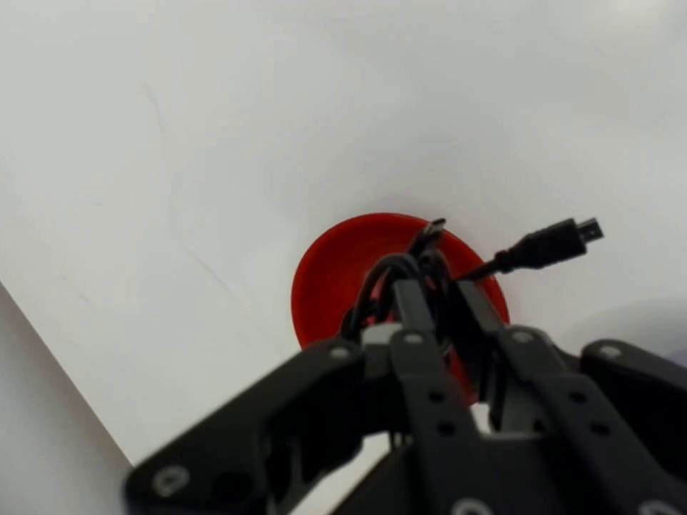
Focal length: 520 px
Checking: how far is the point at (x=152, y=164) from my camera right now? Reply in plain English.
Somewhere near 48.8 cm.

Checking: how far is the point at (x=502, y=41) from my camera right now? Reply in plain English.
Somewhere near 34.3 cm.

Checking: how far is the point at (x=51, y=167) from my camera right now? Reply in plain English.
Somewhere near 54.1 cm.

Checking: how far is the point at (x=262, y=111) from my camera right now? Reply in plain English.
Somewhere near 42.7 cm.

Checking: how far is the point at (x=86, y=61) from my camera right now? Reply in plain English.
Somewhere near 48.2 cm.

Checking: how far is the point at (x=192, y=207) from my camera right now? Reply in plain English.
Somewhere near 48.6 cm.

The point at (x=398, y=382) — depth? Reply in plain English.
10.7 cm or so.

